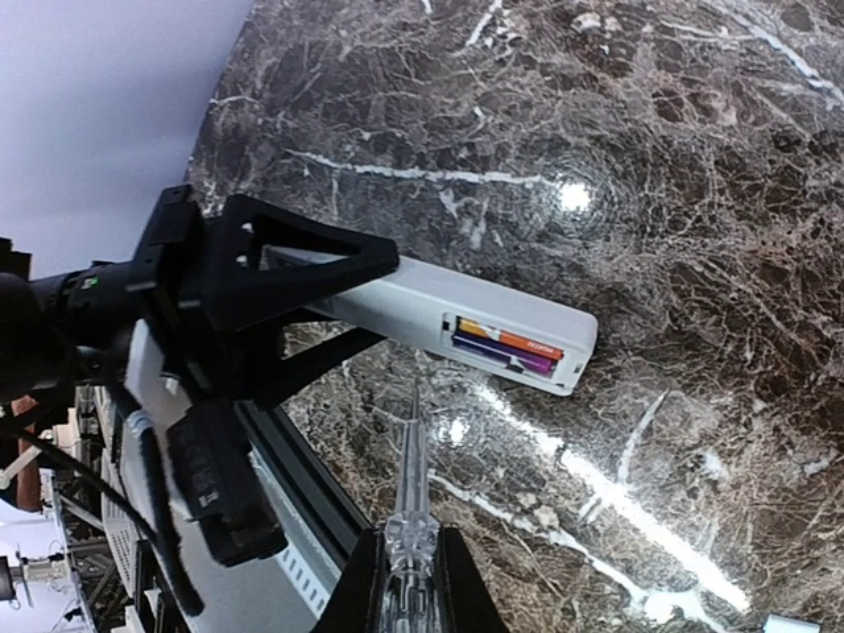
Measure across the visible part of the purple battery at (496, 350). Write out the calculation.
Actual size ≈ 4.4 cm
Endpoints: (452, 335), (552, 369)
Size in the image = √((552 − 452)² + (369 − 335)²) = 106 px
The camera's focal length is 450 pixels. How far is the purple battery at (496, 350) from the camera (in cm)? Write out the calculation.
Distance from the camera = focal length × actual size / size in the image = 450 × 4.4 / 106 = 18.7 cm
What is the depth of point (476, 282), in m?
0.181
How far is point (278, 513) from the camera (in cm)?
34.7
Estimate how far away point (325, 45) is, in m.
0.349
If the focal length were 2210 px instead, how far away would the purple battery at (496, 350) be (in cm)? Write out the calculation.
Distance from the camera = focal length × actual size / size in the image = 2210 × 4.4 / 106 = 91.7 cm
